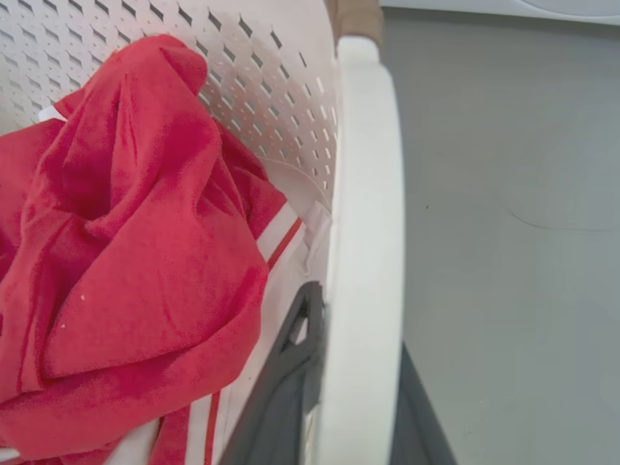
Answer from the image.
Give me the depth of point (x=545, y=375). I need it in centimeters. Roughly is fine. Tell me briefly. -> The range from the camera to point (x=545, y=375) is 18 cm.
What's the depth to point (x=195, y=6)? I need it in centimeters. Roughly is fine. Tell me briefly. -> From the lens, point (x=195, y=6) is about 17 cm away.
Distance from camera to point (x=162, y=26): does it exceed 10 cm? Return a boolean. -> true
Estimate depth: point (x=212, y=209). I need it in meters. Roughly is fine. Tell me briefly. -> Point (x=212, y=209) lies at roughly 0.15 m from the camera.
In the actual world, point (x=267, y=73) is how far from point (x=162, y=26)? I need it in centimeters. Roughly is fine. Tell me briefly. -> The distance separating point (x=267, y=73) and point (x=162, y=26) is roughly 6 cm.
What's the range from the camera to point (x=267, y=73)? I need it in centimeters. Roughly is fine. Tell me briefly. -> The depth of point (x=267, y=73) is 18 cm.
